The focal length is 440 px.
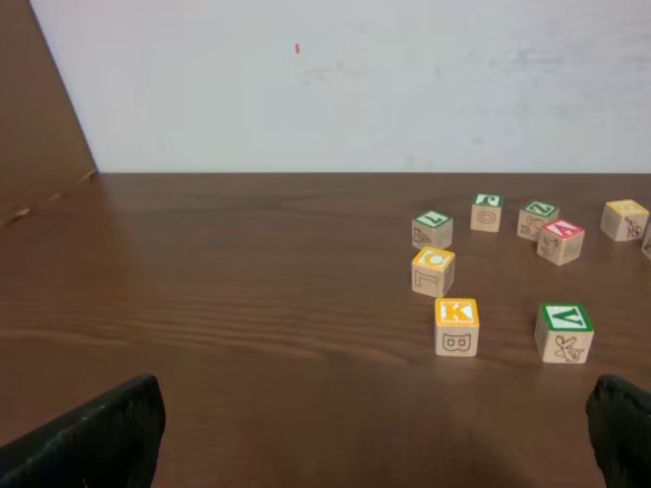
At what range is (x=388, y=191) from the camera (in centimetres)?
56.3

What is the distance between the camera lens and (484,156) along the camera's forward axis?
578 millimetres

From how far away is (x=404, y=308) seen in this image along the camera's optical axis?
0.366 meters

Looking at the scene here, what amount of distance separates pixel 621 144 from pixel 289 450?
21.28 inches

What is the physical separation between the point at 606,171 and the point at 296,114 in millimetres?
425

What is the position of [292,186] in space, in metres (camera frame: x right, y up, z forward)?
(-0.043, 0.078, 0.607)

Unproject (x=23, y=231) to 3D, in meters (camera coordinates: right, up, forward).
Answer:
(-0.366, 0.016, 0.575)

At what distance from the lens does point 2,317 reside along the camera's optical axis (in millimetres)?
422

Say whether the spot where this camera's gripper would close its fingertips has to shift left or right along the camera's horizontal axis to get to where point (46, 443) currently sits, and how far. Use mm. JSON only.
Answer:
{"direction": "left", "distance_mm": 52}

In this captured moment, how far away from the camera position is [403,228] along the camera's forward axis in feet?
1.576

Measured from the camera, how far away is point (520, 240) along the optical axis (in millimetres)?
432

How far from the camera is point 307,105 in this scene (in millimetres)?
600

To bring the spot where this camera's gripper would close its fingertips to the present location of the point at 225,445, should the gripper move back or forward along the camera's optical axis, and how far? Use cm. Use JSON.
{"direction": "forward", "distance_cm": 18.3}

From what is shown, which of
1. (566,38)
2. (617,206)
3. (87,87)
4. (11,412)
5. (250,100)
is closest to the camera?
(11,412)

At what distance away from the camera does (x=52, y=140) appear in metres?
0.656

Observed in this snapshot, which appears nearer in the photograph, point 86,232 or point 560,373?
point 560,373

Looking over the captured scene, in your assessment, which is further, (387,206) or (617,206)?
(387,206)

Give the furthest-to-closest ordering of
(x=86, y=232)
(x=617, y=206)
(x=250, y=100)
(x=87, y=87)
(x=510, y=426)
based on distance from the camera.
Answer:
(x=87, y=87) > (x=250, y=100) > (x=86, y=232) > (x=617, y=206) > (x=510, y=426)

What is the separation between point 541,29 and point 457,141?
16.2 cm

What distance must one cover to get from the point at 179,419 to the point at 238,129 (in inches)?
17.40

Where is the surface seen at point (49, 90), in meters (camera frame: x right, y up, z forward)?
(-0.379, 0.213, 0.649)

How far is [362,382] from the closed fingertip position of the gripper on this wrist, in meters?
0.219

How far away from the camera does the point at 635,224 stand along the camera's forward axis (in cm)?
40.1

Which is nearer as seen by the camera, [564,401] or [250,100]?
[564,401]

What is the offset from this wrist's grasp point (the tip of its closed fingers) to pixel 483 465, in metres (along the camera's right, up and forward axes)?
(0.081, -0.093, 0.147)

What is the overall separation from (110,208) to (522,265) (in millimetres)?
517
